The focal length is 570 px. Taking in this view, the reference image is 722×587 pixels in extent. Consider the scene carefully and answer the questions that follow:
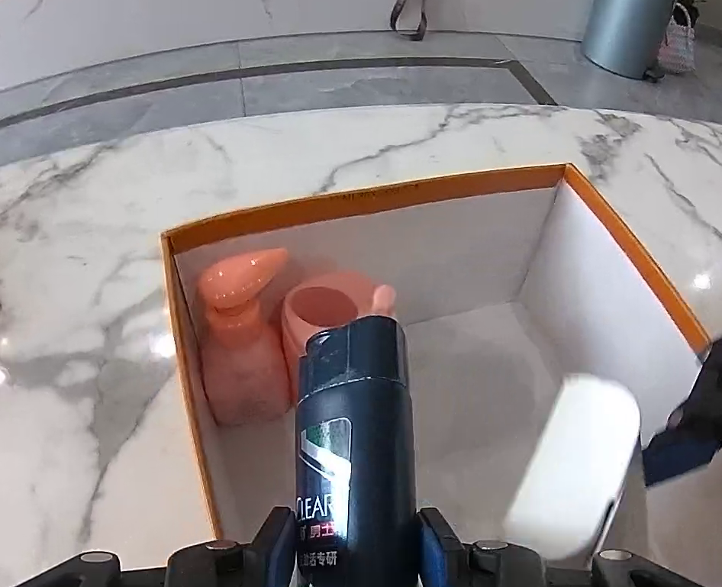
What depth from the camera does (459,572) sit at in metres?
0.10

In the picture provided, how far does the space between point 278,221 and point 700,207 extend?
0.42 m

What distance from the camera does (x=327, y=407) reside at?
142mm

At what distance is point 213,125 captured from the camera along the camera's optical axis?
19.41 inches

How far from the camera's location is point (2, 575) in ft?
0.76

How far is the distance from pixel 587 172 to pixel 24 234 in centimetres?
47.9

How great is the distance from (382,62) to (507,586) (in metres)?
1.57

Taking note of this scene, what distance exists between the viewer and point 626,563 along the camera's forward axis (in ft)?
0.27

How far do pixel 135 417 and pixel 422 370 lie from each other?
16.6 centimetres

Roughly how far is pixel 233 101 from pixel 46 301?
1082 millimetres

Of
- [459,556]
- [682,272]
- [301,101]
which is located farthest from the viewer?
[301,101]

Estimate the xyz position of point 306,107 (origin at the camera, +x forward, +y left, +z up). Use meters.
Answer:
(1.313, 0.127, 0.445)

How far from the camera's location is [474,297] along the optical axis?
342mm

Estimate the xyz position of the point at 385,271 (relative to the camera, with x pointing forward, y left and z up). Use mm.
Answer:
(303, -13, 12)

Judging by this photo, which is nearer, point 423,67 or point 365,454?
point 365,454

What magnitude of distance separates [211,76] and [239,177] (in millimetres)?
1120

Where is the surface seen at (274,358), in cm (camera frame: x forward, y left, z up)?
(26.4, 4.0, -3.0)

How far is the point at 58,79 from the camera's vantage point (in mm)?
1446

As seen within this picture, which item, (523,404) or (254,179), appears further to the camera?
(254,179)

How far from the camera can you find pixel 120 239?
396 millimetres

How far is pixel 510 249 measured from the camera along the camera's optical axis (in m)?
0.32

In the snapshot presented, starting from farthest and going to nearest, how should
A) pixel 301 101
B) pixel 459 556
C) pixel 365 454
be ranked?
pixel 301 101 → pixel 365 454 → pixel 459 556

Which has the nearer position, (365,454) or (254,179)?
(365,454)
